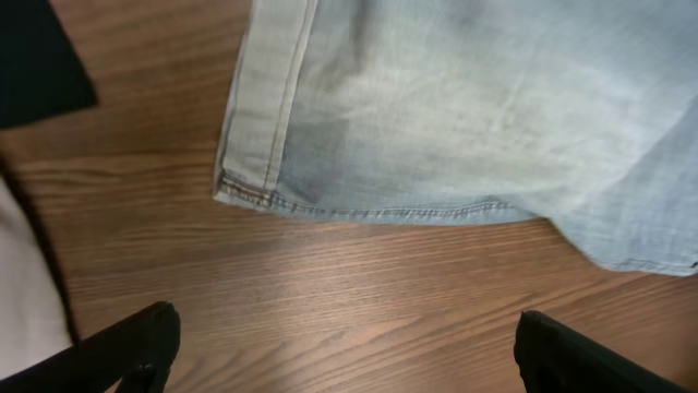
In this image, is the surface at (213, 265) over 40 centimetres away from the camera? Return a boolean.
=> false
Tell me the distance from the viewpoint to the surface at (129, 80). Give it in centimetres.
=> 20.0 centimetres
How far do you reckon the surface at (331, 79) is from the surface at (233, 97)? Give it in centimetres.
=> 6.1 centimetres
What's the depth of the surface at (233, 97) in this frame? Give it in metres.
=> 0.215 metres
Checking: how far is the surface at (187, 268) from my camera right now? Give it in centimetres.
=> 24.5 centimetres
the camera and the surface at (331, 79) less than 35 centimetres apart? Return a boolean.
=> true
